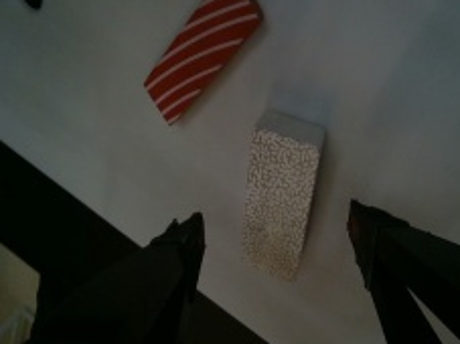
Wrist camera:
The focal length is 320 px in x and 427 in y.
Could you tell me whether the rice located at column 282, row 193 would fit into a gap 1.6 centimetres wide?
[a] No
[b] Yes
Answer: a
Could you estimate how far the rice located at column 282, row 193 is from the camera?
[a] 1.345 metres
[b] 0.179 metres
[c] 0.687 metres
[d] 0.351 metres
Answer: b
